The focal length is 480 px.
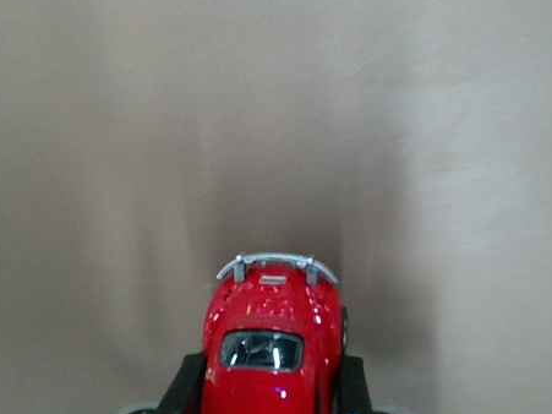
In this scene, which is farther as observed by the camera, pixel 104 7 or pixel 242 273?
pixel 104 7

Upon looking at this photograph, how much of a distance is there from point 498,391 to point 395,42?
0.452 feet

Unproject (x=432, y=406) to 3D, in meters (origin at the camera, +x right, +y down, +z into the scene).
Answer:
(0.061, 0.078, 0.180)

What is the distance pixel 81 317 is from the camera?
0.649 feet

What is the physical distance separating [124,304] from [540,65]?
182 millimetres

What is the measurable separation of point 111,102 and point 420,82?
0.117 meters

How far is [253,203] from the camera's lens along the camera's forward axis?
7.20 inches

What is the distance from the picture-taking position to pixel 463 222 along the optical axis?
0.172 m

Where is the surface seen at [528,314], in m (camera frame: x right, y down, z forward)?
(0.095, 0.040, 0.172)

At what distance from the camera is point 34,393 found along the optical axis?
204 millimetres

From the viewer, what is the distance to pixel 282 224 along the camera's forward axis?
0.597 feet

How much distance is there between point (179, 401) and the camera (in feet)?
0.425

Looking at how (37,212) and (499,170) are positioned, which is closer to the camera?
(499,170)

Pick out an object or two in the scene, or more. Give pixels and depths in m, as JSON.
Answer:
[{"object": "glossy red car", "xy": [268, 390], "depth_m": 0.130}]

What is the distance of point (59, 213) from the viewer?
0.195 m

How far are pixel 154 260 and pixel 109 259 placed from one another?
0.019m

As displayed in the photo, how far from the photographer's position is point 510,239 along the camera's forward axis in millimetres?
170

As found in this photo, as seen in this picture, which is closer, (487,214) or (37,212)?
(487,214)
